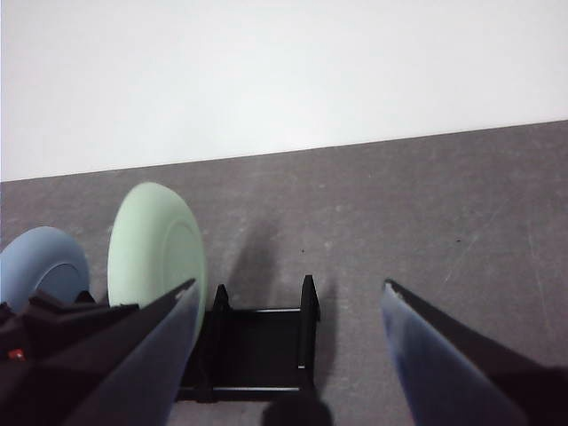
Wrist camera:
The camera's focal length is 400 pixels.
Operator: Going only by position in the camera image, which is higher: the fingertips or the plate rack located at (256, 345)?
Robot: the fingertips
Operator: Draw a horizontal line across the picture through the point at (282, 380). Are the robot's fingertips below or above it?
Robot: above
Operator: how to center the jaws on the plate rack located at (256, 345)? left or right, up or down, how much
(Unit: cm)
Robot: 4.2 centimeters left, 26.6 centimeters down
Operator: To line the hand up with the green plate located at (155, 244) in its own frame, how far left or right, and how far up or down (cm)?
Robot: 12.7 centimeters left, 9.3 centimeters down
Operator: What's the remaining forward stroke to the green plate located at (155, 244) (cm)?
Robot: roughly 22.5 centimeters
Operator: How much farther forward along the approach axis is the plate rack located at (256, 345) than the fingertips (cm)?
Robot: roughly 29.2 centimeters
